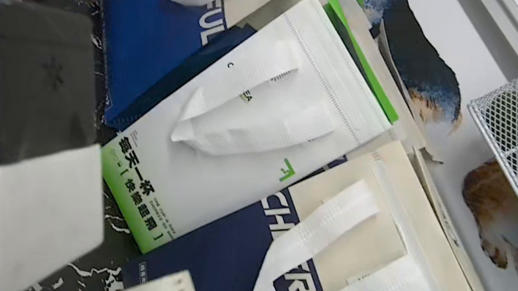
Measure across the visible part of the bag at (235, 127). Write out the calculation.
True size ≈ 26.0 cm
Edges: (115, 196), (355, 59)
Apparent size = √((355 - 115)² + (196 - 59)²) = 276 px
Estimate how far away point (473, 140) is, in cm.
58.0
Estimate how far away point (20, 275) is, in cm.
7.4
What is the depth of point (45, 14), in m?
0.080
